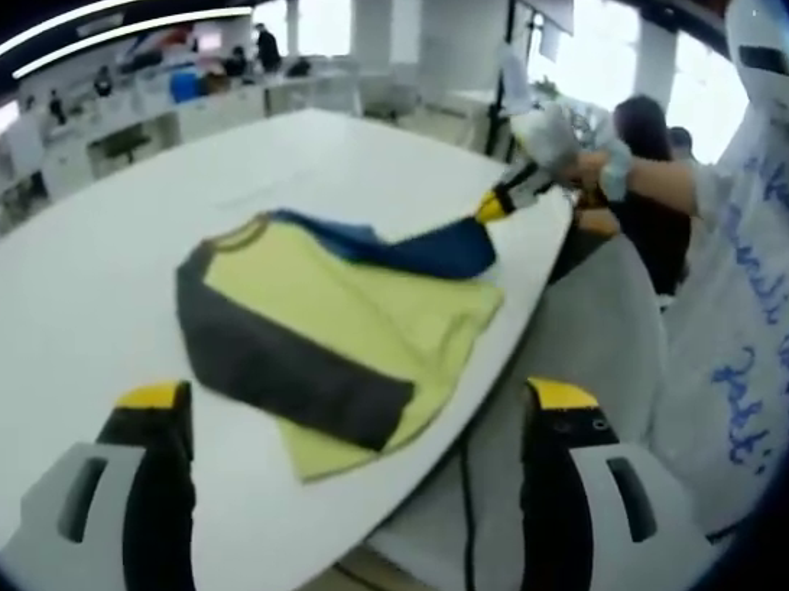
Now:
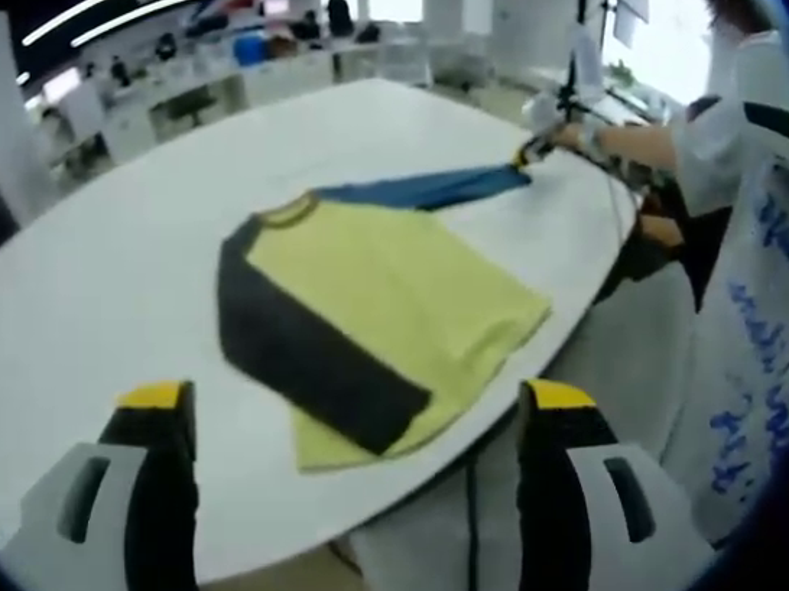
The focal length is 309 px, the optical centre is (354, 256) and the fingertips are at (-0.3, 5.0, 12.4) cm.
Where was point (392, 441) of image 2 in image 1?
[388, 435]
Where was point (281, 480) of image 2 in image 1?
[281, 494]
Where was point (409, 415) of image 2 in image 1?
[399, 407]
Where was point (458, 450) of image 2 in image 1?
[451, 438]
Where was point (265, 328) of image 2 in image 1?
[234, 345]
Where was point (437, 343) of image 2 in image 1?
[406, 338]
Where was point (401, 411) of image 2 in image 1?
[388, 405]
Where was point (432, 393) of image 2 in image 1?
[415, 384]
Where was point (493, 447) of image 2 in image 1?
[481, 433]
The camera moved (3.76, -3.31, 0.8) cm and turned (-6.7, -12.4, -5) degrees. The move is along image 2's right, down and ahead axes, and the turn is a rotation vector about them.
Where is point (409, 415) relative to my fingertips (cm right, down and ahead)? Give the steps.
Match in image 1: (399, 407)
Lens distortion: too large to triangulate
Depth ≈ 27.6 cm
Right of the camera ≈ 5.5 cm
Down from the camera ≈ 15.9 cm
Offset = (right, down, depth) − fingertips = (5.5, 15.9, 27.6) − (-0.3, 5.0, 12.4) = (5.8, 10.9, 15.2) cm
Would the fingertips close on that exact spot? no
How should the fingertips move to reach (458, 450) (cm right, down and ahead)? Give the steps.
Match in image 1: (451, 438)
Lens distortion: too large to triangulate
Depth ≈ 24.9 cm
Right of the camera ≈ 10.4 cm
Down from the camera ≈ 19.2 cm
Offset = (right, down, depth) − fingertips = (10.4, 19.2, 24.9) − (-0.3, 5.0, 12.4) = (10.7, 14.2, 12.5) cm
Would the fingertips close on that exact spot? no
